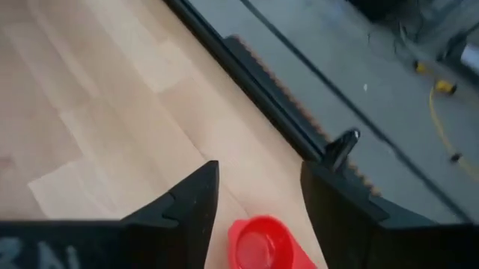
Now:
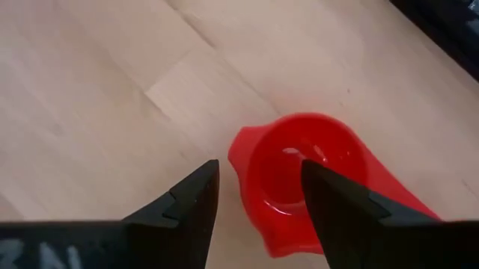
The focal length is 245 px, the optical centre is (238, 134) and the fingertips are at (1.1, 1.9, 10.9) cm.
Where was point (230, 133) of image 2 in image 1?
[223, 225]
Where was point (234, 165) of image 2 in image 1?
[229, 241]
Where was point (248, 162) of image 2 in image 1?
[235, 242]
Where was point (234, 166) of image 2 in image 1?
[229, 242]
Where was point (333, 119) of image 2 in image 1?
[278, 220]
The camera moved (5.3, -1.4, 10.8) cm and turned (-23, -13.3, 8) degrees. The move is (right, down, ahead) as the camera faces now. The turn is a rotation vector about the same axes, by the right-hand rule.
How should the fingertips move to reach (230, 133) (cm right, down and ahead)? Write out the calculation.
Same point in image 1: (223, 225)
Lens distortion: small
Corrected for the turn = (223, 225) rotated by (23, 13.3, -8) degrees = (286, 120)
Disparity in x = 286 - 230 = 56 px
Pixels from centre = 286 - 238 = 48 px
Depth = (focal length * move right - pixels from centre * move ahead) / disparity = (245 * 5.3 - 48 * 10.8) / 56 = (1298.5 - 518.4) / 56 = 780.1 / 56 = 13.9 cm
Right of the camera = (x - centre x) * depth / focal length = (230 - 238) * 13.9 / 245 = -0.5 cm
Down from the camera = (y - centre y) * depth / focal length = (133 - 134) * 13.9 / 245 = -0.1 cm
From the fingertips = (right, down, depth) - fingertips = (-0.5, -0.1, 13.9) - (1.1, 1.9, 10.9) = (-1.6, -2.0, 3.0) cm
Would closing now pinch that exact spot? no
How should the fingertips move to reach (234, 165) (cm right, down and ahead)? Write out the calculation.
Same point in image 1: (229, 241)
Lens distortion: small
Corrected for the turn = (229, 241) rotated by (23, 13.3, -8) degrees = (293, 134)
Disparity in x = 293 - 234 = 59 px
Pixels from centre = 293 - 238 = 55 px
Depth = (focal length * move right - pixels from centre * move ahead) / disparity = (245 * 5.3 - 55 * 10.8) / 59 = (1298.5 - 594) / 59 = 704.5 / 59 = 11.9 cm
Right of the camera = (x - centre x) * depth / focal length = (234 - 238) * 11.9 / 245 = -0.2 cm
Down from the camera = (y - centre y) * depth / focal length = (165 - 134) * 11.9 / 245 = 1.5 cm
From the fingertips = (right, down, depth) - fingertips = (-0.2, 1.5, 11.9) - (1.1, 1.9, 10.9) = (-1.3, -0.4, 1.0) cm
Would closing now pinch that exact spot? maybe
